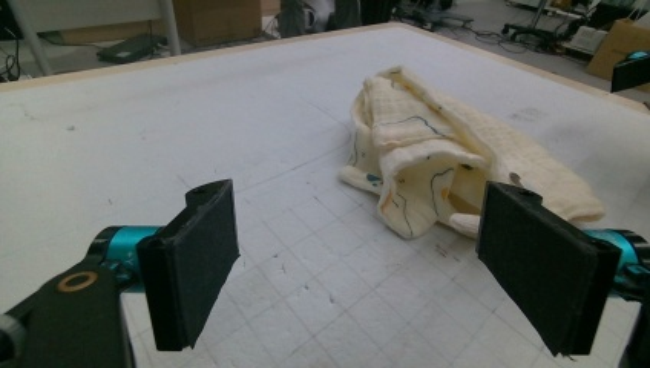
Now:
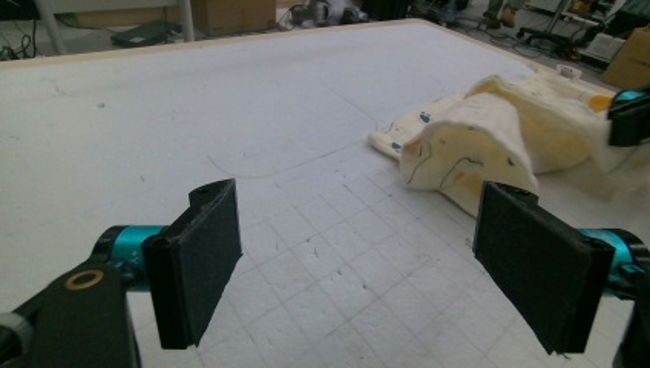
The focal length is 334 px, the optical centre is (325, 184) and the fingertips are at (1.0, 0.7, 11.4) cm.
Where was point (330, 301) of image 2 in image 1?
[296, 317]
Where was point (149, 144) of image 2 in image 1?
[118, 166]
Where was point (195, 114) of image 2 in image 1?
[167, 132]
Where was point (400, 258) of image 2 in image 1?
[369, 269]
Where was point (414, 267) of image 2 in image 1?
[383, 277]
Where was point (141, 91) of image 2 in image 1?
[113, 111]
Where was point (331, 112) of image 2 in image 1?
[305, 123]
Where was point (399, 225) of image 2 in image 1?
[369, 235]
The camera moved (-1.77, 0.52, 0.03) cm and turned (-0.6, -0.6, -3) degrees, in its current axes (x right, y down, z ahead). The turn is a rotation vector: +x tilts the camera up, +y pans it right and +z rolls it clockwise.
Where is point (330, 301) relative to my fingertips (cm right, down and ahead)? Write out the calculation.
Match in image 1: (296, 317)
Lens distortion: small
With the camera's turn undone = (296, 317) rotated by (0.6, 0.6, 3) degrees = (293, 311)
Disparity in x = 293 − 330 = -37 px
Pixels from centre = 293 − 325 = -32 px
Depth = (focal length × move right − pixels from centre × move ahead) ÷ disparity = (334 × (-1.77) − (-32) × 0.03) ÷ (-37) = (-591.18 − (-0.96)) ÷ (-37) = -590.22 ÷ (-37) = 16.0 cm
Right of the camera = (x − centre x) × depth ÷ focal length = (330 − 325) × 16.0 ÷ 334 = 0.2 cm
Down from the camera = (y − centre y) × depth ÷ focal length = (301 − 184) × 16.0 ÷ 334 = 5.6 cm
Offset = (right, down, depth) − fingertips = (0.2, 5.6, 16.0) − (1.0, 0.7, 11.4) = (-0.8, 4.9, 4.6) cm
Would the fingertips close on that exact spot? no
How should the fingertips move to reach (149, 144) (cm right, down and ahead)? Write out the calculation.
Match in image 1: (118, 166)
Lens distortion: small
With the camera's turn undone = (118, 166) rotated by (0.6, 0.6, 3) degrees = (124, 152)
Disparity in x = 124 − 149 = -25 px
Pixels from centre = 124 − 325 = -201 px
Depth = (focal length × move right − pixels from centre × move ahead) ÷ disparity = (334 × (-1.77) − (-201) × 0.03) ÷ (-25) = (-591.18 − (-6.03)) ÷ (-25) = -585.15 ÷ (-25) = 23.4 cm
Right of the camera = (x − centre x) × depth ÷ focal length = (149 − 325) × 23.4 ÷ 334 = -12.3 cm
Down from the camera = (y − centre y) × depth ÷ focal length = (144 − 184) × 23.4 ÷ 334 = -2.8 cm
Offset = (right, down, depth) − fingertips = (-12.3, -2.8, 23.4) − (1.0, 0.7, 11.4) = (-13.3, -3.5, 12.0) cm
Would the fingertips close on that exact spot? no
